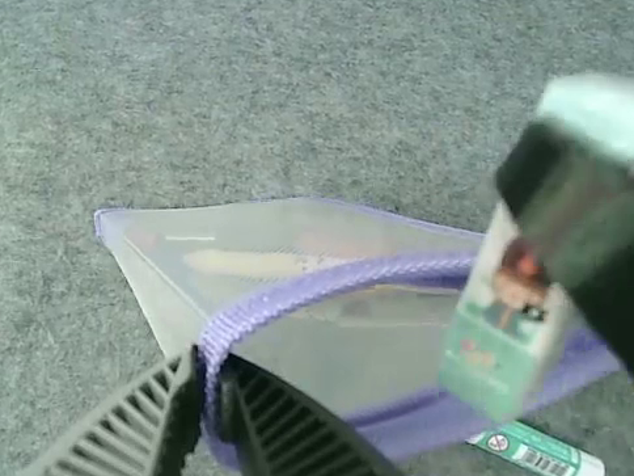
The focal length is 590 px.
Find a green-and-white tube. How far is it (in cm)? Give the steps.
Position in the image: (539, 455)
Endpoints: (530, 470), (547, 435)
Size in pixels = sqrt((547 - 530)^2 + (470 - 435)^2) = 39 px
True size: about 1.9 cm
Distance from the camera = focal length * true size / size in pixels = 590 * 1.9 / 39 = 28.7 cm
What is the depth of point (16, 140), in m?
0.332
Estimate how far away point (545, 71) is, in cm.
40.1
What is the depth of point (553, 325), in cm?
10.8
